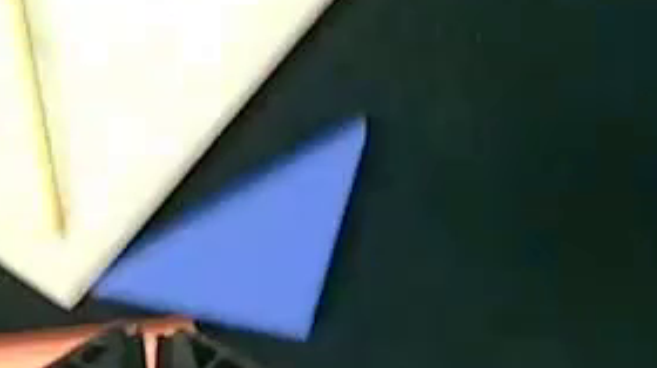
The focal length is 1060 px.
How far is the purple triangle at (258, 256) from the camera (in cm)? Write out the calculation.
Physical size ~ 3.7 cm
Edge pixels: (223, 194), (305, 337)
Size in the image = sqrt((305 - 223)**2 + (337 - 194)**2) = 165 px
Distance = focal length * physical size / size in the image = 1060 * 3.7 / 165 = 23.8 cm
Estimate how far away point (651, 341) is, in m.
0.24
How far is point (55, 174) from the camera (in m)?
0.22
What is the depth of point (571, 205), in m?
0.23
